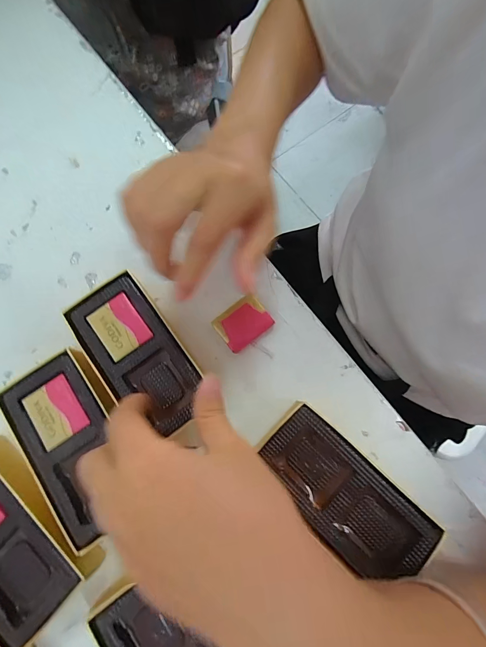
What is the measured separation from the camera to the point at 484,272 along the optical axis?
200 mm

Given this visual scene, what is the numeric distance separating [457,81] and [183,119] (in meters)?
0.58

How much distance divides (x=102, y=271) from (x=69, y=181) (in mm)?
91

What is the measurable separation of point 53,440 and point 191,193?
17.7 centimetres

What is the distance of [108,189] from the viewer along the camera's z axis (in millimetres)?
277

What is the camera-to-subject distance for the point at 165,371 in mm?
224

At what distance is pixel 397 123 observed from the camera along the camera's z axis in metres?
0.22

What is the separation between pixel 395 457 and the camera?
0.768ft

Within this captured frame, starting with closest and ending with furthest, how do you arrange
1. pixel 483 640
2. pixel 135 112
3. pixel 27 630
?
pixel 483 640, pixel 27 630, pixel 135 112

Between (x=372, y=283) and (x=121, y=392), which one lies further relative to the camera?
(x=372, y=283)

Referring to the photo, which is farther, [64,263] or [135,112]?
[135,112]

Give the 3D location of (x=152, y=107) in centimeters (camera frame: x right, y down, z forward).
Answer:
(-16.1, -38.8, 57.7)

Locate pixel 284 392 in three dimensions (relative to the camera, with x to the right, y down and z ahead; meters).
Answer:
(0.032, 0.052, 0.243)

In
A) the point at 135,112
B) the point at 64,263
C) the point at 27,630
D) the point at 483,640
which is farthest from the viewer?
the point at 135,112

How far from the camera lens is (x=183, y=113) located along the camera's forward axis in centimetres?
62.0

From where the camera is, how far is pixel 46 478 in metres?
0.20

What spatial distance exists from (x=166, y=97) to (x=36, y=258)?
0.46 metres

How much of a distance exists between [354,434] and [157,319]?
165 mm

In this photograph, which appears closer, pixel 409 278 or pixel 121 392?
pixel 121 392

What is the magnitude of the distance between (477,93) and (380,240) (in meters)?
0.11

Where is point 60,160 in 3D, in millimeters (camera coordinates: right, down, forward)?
(-162, -145, 286)

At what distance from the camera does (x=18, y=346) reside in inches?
9.79

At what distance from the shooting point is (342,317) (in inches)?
13.99
